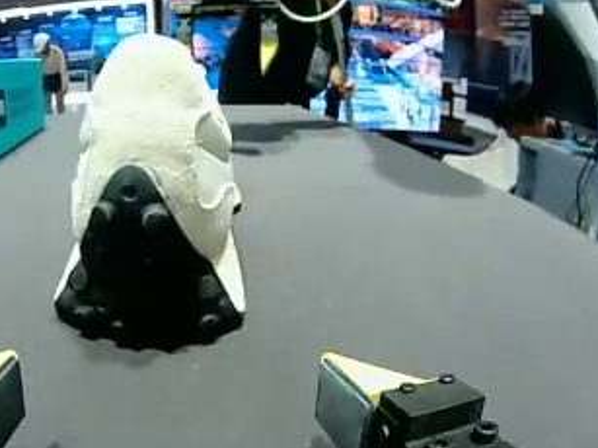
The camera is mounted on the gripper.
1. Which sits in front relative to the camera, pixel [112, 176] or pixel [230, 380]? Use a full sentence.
Looking at pixel [112, 176] and pixel [230, 380], what sits nearer the lens is pixel [112, 176].
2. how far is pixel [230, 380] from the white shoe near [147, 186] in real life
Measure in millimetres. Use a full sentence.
The real-world distance between the white shoe near [147, 186] and pixel [230, 380] is approximately 81mm.
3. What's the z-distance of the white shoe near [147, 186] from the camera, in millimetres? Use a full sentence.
Looking through the camera, the white shoe near [147, 186] is about 135mm away.
